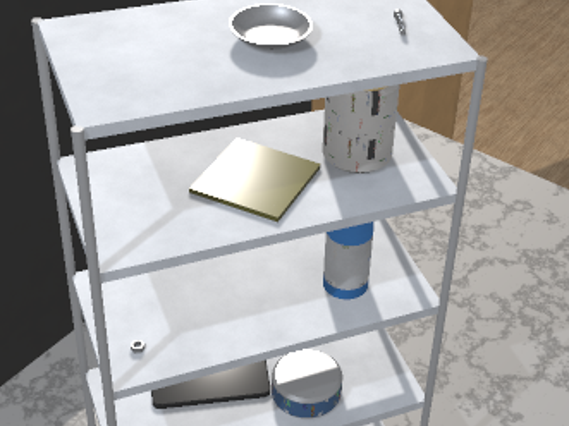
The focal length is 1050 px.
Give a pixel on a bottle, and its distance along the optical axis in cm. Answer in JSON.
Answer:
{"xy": [348, 260], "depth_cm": 114.9}

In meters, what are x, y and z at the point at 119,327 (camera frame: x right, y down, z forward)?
(-0.176, 0.122, 1.150)

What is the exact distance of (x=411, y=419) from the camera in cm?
148.4

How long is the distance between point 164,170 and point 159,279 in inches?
6.41

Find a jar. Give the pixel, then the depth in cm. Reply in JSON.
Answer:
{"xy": [360, 129], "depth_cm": 105.9}

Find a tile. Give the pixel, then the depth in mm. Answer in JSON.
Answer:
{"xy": [255, 179], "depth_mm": 1080}

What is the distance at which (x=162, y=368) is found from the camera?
110.5cm

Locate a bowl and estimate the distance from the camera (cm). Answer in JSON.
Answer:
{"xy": [270, 26], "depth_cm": 100.3}

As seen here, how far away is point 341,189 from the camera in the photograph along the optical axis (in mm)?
1080

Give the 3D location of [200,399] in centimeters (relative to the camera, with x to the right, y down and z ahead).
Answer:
(-9.9, 22.2, 127.3)

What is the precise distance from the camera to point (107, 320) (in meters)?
1.157

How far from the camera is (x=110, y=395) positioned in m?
1.075

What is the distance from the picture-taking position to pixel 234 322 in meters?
1.158

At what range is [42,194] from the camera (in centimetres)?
164.7

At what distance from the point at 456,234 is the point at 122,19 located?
407 millimetres

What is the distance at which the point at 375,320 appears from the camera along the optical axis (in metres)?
1.163
